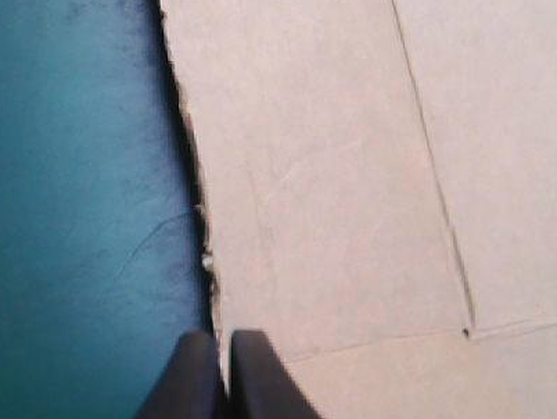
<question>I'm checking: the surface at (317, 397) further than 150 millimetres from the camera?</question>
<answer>yes</answer>
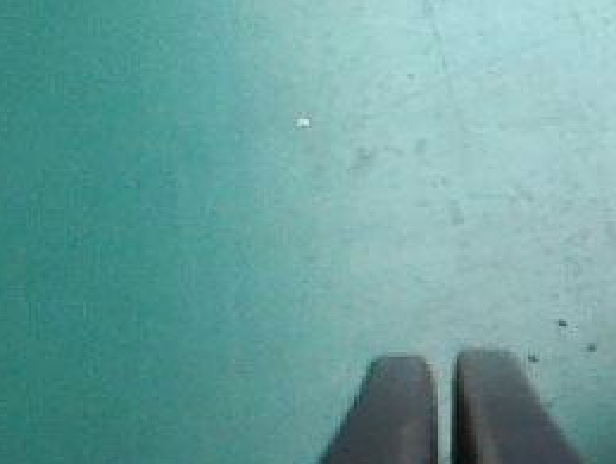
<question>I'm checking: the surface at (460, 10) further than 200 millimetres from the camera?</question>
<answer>yes</answer>
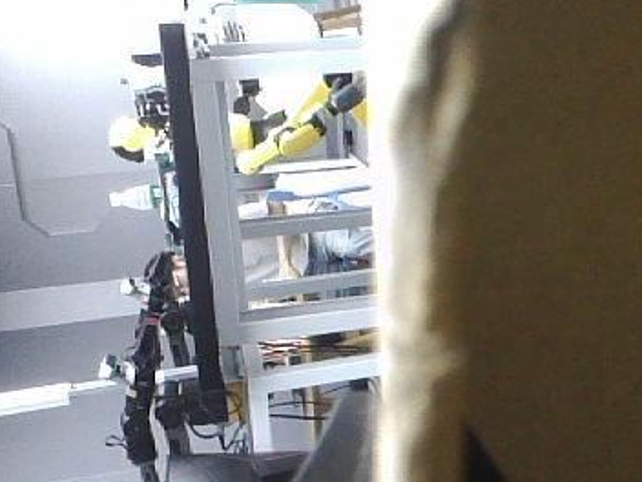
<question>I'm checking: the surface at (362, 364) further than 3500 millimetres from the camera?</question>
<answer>no</answer>
